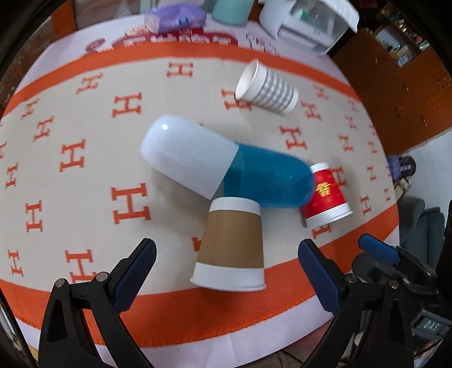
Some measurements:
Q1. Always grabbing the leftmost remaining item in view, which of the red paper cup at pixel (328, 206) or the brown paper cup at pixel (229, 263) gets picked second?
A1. the red paper cup

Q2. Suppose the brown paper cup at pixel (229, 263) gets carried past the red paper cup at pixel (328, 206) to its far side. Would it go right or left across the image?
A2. right

